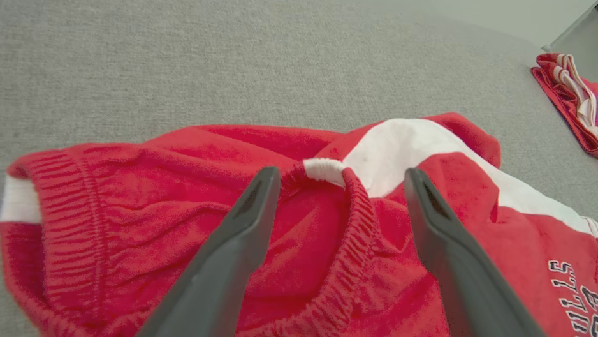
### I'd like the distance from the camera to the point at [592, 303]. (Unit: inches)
7.0 in

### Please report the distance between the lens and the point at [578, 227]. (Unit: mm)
224 mm

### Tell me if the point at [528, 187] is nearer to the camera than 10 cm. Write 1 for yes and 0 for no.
0

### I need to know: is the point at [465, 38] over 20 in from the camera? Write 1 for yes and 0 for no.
0

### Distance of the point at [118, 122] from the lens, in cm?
16.7 cm

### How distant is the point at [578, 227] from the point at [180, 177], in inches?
11.5 in

